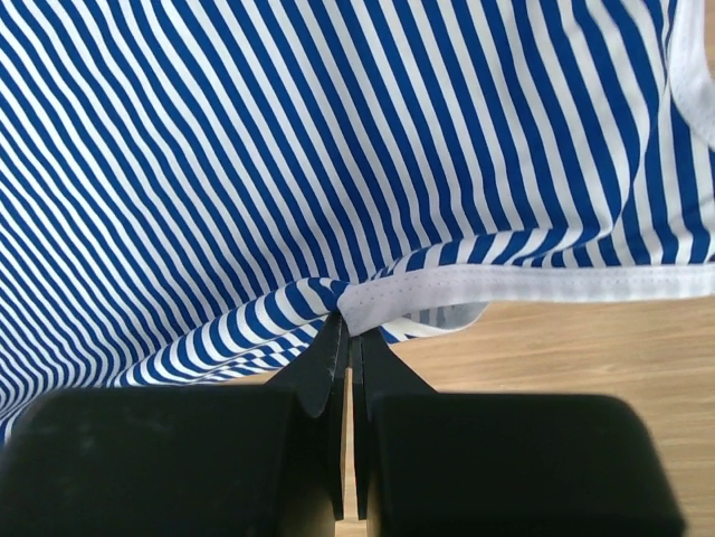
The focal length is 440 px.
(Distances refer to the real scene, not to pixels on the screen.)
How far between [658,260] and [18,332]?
1.066 ft

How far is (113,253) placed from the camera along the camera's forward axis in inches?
8.71

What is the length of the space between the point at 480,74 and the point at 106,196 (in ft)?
0.583

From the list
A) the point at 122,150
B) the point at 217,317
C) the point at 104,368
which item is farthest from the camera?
the point at 104,368

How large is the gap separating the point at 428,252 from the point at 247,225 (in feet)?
0.280

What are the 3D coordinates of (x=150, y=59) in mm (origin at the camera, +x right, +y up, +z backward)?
(-87, 86, -180)

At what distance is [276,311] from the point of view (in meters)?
0.183

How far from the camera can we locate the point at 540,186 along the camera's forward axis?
0.561 feet

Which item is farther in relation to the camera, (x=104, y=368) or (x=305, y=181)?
(x=104, y=368)

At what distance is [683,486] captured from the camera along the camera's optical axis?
23.7 cm

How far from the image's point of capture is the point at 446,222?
0.185 metres

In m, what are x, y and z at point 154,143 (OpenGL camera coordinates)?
(-0.092, 0.056, -0.196)

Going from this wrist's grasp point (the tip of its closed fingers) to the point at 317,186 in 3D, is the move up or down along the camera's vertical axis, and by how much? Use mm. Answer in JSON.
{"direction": "up", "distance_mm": 54}

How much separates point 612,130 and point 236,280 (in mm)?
175

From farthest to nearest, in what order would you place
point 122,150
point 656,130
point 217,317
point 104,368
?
point 104,368 → point 217,317 → point 122,150 → point 656,130

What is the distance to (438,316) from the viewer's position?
0.596ft

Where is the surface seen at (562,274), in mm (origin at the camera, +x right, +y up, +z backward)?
(85, -3, -182)

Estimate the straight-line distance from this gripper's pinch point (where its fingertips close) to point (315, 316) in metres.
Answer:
0.028

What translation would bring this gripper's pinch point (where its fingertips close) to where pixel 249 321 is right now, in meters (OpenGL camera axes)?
(-0.045, -0.006, -0.043)

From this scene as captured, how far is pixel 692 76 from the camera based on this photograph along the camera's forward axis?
15.0 cm

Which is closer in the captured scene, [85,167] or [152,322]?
[85,167]

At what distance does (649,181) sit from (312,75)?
13.6 centimetres

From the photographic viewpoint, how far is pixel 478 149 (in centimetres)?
17.3

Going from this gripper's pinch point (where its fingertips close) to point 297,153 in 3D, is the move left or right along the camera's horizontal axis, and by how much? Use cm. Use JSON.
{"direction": "left", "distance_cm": 2.4}

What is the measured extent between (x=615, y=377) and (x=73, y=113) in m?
0.285

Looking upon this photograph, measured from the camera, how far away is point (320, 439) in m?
0.049

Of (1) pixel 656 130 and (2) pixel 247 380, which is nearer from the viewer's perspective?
(1) pixel 656 130
